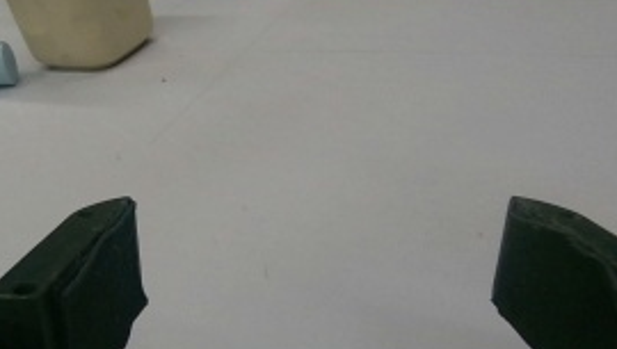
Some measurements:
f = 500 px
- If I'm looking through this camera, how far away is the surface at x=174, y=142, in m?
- 0.271 m
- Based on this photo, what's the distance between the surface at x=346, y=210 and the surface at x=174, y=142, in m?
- 0.112 m
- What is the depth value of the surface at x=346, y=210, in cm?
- 21.1 cm
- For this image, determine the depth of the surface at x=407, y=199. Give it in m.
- 0.215 m
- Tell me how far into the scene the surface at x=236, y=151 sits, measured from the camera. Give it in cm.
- 25.6 cm
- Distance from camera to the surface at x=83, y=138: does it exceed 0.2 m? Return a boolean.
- true
